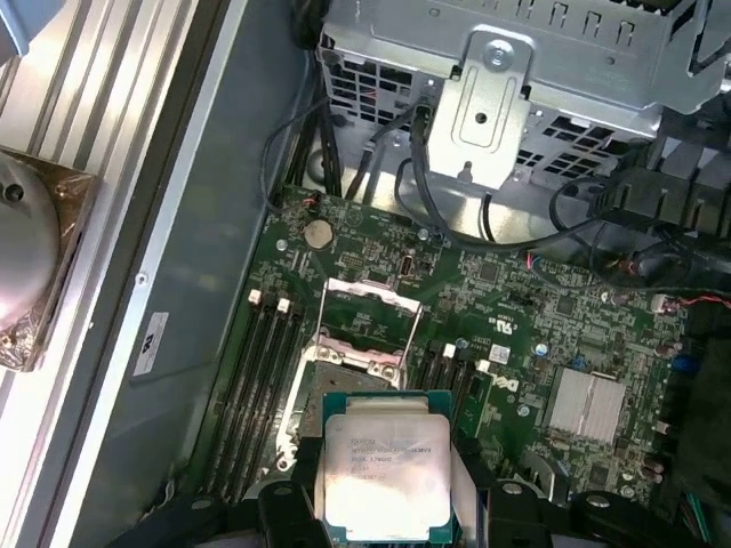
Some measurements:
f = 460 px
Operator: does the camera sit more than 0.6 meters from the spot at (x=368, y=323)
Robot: No
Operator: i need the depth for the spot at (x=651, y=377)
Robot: It's roughly 0.311 meters from the lens.
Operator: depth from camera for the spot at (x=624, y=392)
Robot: Estimated at 0.303 meters.
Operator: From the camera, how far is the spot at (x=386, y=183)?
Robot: Depth: 0.340 meters.
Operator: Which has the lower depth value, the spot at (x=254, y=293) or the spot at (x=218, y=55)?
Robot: The spot at (x=218, y=55), by the look of it.
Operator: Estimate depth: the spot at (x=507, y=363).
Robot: The depth is 0.315 meters.
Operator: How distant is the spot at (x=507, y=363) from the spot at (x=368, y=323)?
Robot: Around 0.101 meters.
